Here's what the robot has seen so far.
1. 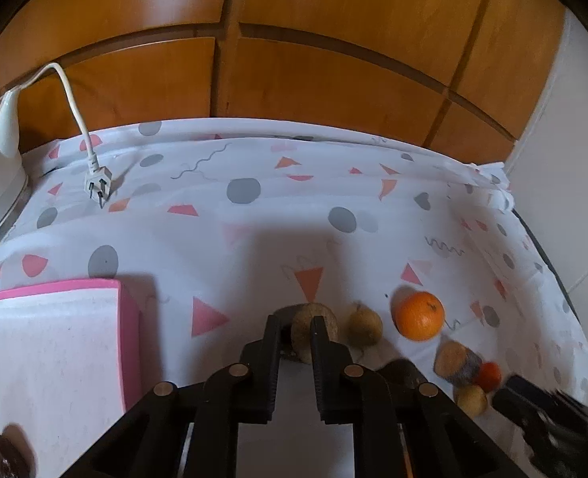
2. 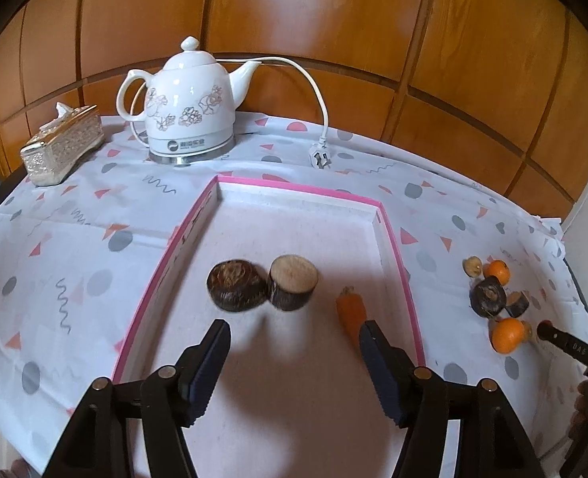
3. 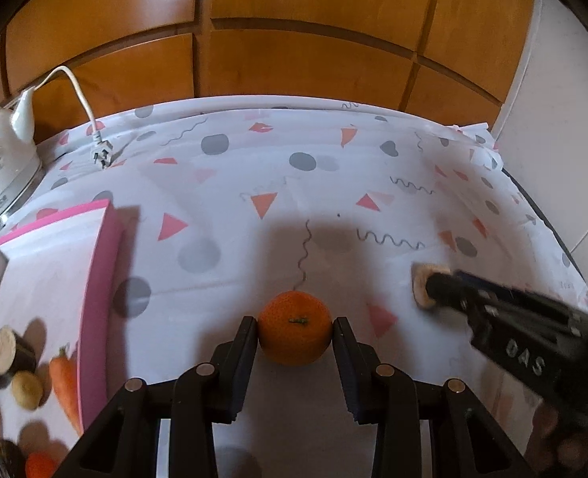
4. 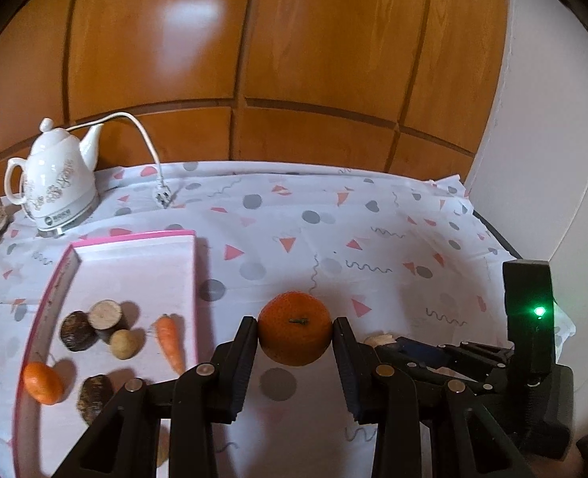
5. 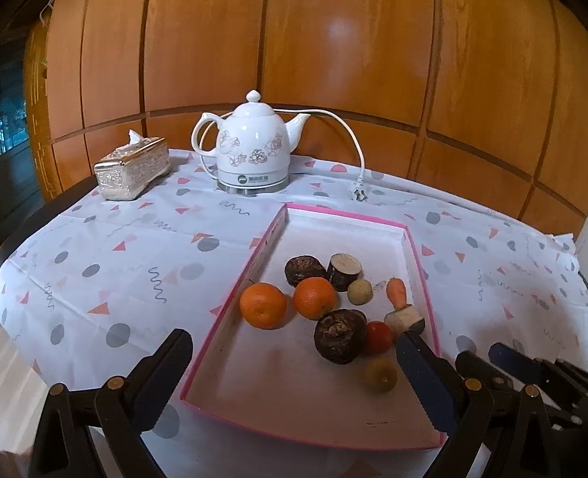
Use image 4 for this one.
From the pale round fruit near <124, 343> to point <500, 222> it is 93cm.
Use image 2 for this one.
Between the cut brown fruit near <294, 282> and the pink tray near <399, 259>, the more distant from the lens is the pink tray.
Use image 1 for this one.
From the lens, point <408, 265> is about 22cm away.
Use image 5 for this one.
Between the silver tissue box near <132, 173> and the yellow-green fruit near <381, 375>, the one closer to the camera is the yellow-green fruit.
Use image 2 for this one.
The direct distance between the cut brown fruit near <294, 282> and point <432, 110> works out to 46cm.
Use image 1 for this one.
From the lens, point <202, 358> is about 12cm away.
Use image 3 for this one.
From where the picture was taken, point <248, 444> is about 9cm away.
